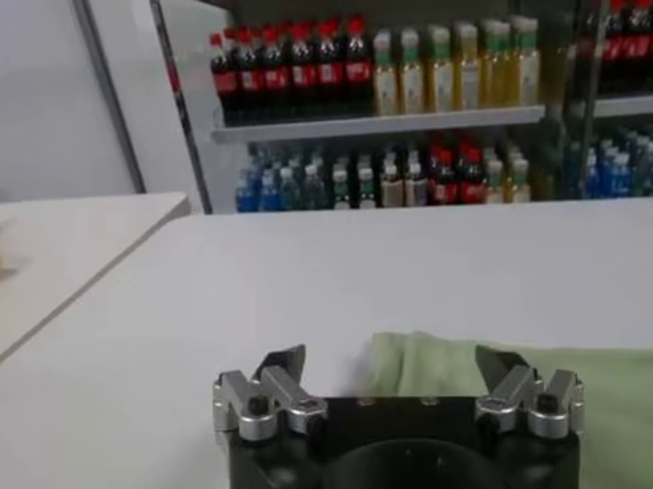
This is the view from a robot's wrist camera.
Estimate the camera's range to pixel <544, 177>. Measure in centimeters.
around 114.0 cm
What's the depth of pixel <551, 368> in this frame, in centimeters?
around 22.4 cm
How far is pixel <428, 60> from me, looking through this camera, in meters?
around 1.101 m
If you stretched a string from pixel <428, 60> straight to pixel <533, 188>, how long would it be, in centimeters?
around 46.2 cm
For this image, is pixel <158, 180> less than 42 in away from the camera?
nope
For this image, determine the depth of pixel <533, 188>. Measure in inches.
around 47.0 in
